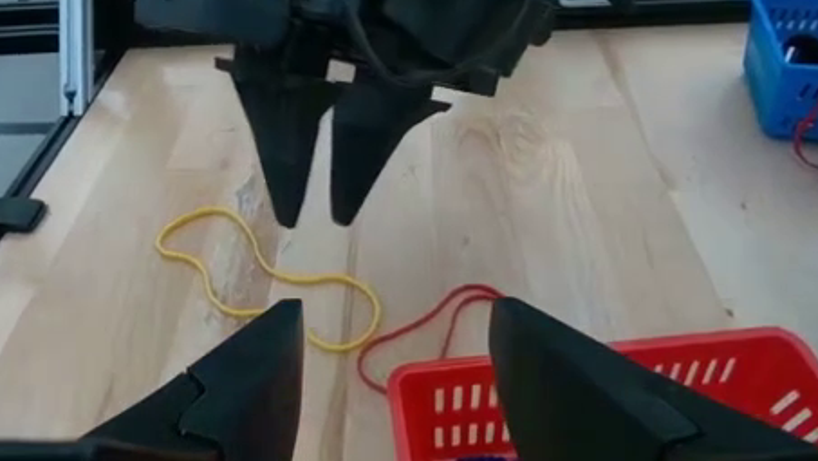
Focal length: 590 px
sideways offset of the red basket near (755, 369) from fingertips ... right: 14.8cm
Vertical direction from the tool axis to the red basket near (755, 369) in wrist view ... down
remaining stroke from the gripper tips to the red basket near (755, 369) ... 9.1cm
